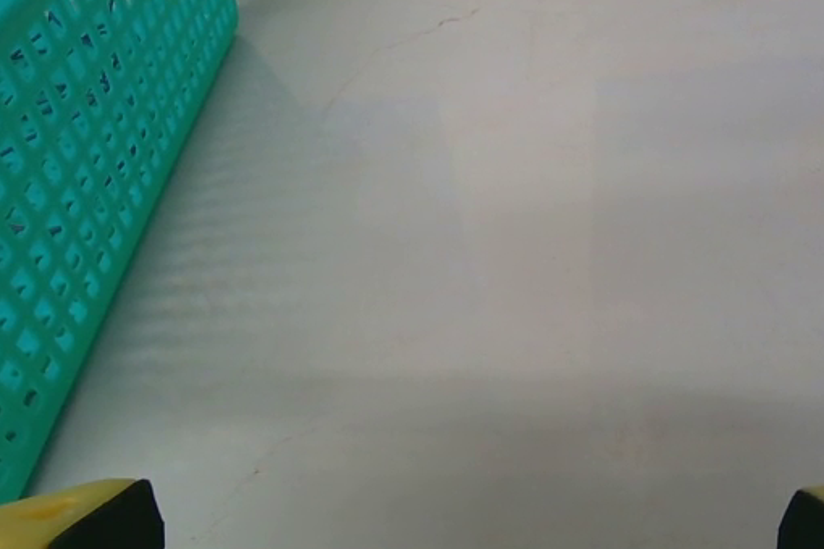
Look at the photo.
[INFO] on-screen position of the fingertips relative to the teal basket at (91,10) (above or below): below
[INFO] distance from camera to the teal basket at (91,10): 18.8 cm
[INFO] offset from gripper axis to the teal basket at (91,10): 11.3 cm to the left, 6.2 cm up
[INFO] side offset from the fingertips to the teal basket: 11.3 cm to the left
